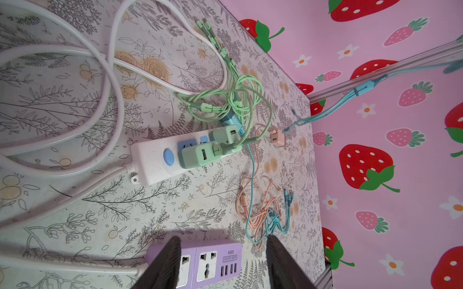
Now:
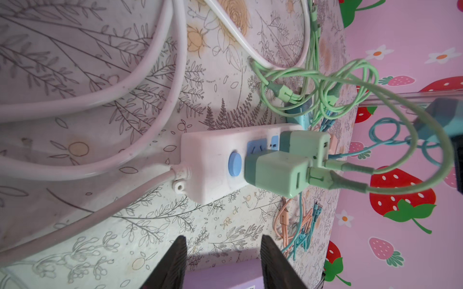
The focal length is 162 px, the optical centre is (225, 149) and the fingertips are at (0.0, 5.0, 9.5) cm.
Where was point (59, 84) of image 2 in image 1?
[51, 131]
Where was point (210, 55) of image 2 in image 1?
[143, 97]
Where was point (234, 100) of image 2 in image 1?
[169, 120]
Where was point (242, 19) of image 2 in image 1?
[163, 71]
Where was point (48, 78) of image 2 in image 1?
[46, 128]
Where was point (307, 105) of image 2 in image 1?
[231, 111]
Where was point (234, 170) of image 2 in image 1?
[168, 161]
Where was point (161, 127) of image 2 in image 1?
[114, 144]
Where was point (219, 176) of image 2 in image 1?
[157, 165]
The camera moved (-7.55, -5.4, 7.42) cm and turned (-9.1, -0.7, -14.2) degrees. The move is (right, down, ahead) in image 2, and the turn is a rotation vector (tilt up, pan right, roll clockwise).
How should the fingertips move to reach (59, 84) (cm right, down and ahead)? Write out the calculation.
Same point in image 1: (51, 131)
Lens distortion: small, but non-square pixels can throw off triangulation
Estimated depth ≈ 8.0 cm
Right of the camera = (x − centre x) × depth / focal length = (59 − 225) × 8.0 / 162 = -8.2 cm
Down from the camera = (y − centre y) × depth / focal length = (84 − 149) × 8.0 / 162 = -3.2 cm
From the fingertips = (right, down, depth) − fingertips = (-8.2, -3.2, 8.0) − (0.0, 5.0, 9.5) = (-8.2, -8.2, -1.5) cm
Between the fingers? no
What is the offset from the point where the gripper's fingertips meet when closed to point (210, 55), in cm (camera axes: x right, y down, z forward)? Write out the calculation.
Same point in image 1: (143, 97)
Lens distortion: small
Without the rotation = (143, 97) rotated by (9.1, 0.7, 14.2) degrees = (159, 47)
Parallax in x = 159 − 210 = -51 px
Pixels from centre = 159 − 225 = -66 px
Depth = (focal length × move right − pixels from centre × move ahead) / parallax = (162 × (-7.55) − (-66) × 7.42) / (-51) = (-1223.1 − (-489.72)) / (-51) = -733.38 / (-51) = 14.4 cm
Right of the camera ≈ -1.4 cm
Down from the camera ≈ -7.9 cm
From the fingertips = (right, down, depth) − fingertips = (-1.4, -7.9, 14.4) − (0.0, 5.0, 9.5) = (-1.4, -12.9, 4.9) cm
Between the fingers? no
